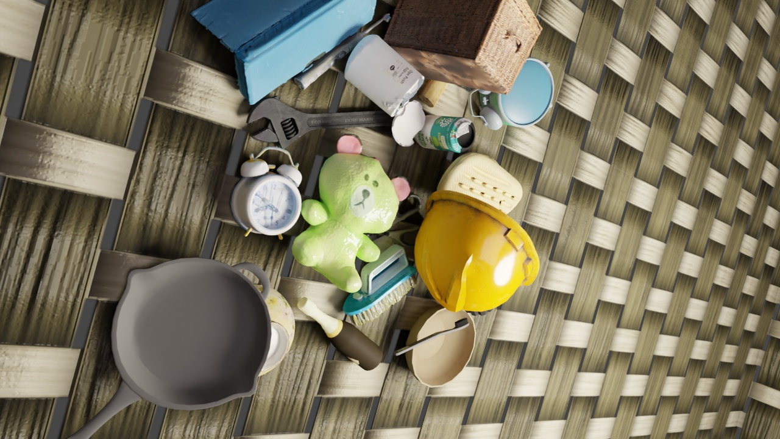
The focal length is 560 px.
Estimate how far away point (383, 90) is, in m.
0.789
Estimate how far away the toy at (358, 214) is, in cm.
82.2
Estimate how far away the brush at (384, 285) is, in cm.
90.3
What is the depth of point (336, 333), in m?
0.861
